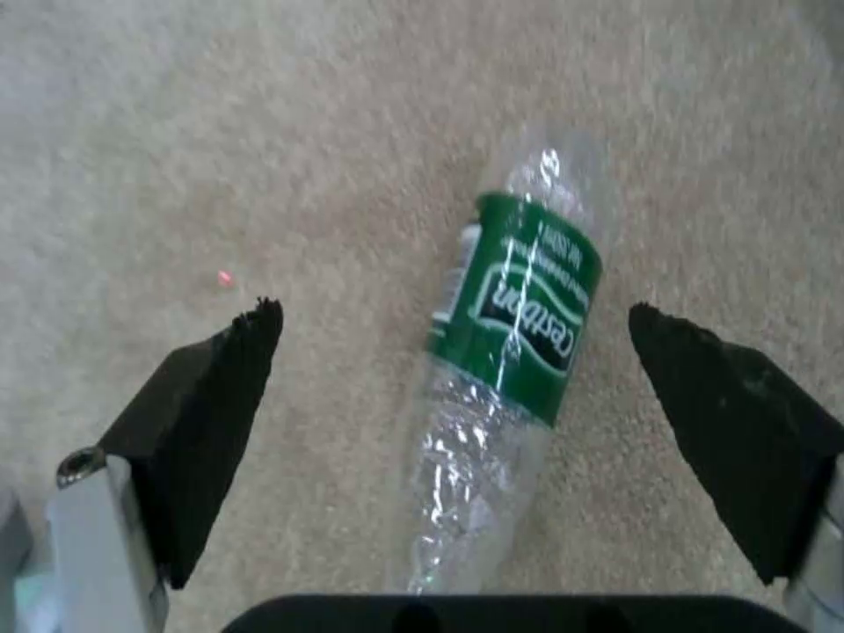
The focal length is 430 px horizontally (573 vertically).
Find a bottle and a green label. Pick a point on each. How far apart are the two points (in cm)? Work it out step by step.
Bottle: pixel (479, 418), depth ≈ 17.1 cm
Green label: pixel (508, 323), depth ≈ 16.9 cm
Offset across the image ≈ 3.1 cm
Depth offset = 17.1 − 16.9 = 0.2 cm
Distance = √(offset across the image² + depth offset²) = √(3.1² + 0.2²) = 3.1 cm
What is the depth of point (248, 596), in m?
0.217
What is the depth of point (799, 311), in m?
0.213
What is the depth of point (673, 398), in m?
0.106
